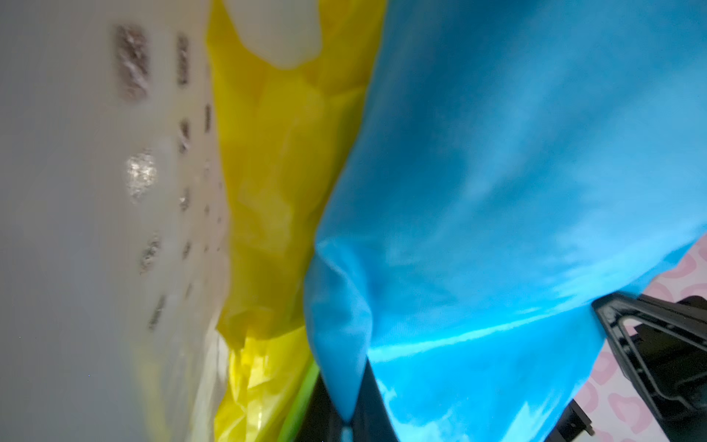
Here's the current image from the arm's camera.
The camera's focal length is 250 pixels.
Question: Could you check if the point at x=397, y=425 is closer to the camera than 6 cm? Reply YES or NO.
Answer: NO

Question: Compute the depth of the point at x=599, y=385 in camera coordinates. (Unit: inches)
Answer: 21.4 in

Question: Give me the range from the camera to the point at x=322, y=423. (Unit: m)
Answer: 0.060 m

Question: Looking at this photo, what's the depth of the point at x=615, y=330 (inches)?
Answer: 5.8 in

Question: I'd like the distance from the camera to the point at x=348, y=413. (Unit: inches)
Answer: 2.5 in

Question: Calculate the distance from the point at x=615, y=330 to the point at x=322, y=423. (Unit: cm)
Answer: 18.9 cm

